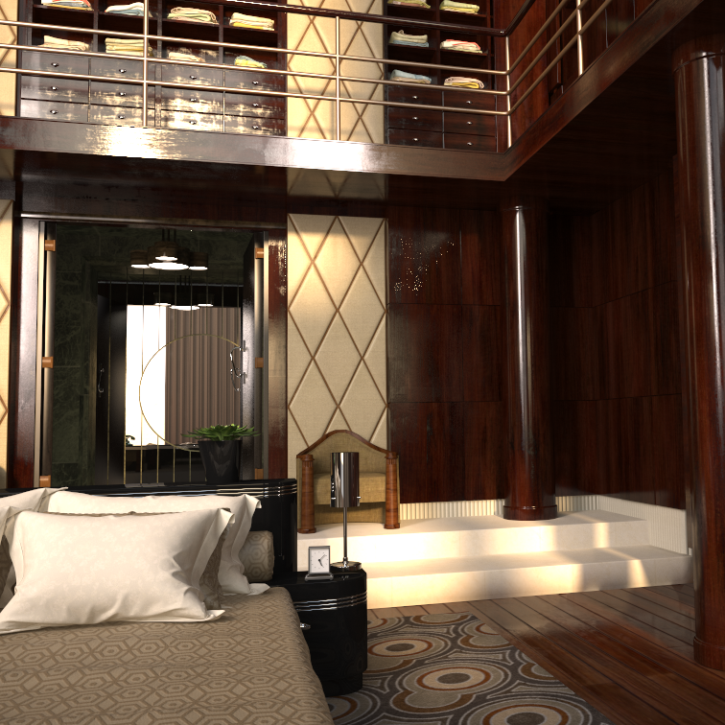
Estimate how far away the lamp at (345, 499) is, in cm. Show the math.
Opposite edges: (345, 452), (345, 571)
Physical size ≈ 39.9 cm
Size in pixels = 571 - 452 = 119 px
Focal length ≈ 850 px
Depth = focal length × physical size / size in pixels = 850 × 39.9 / 119 = 285.0 cm
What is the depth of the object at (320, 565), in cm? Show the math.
Opposite edges: (319, 545), (319, 580)
Physical size ≈ 10.9 cm
Size in pixels = 580 - 545 = 35 px
Depth = focal length × physical size / size in pixels = 850 × 10.9 / 35 = 264.7 cm
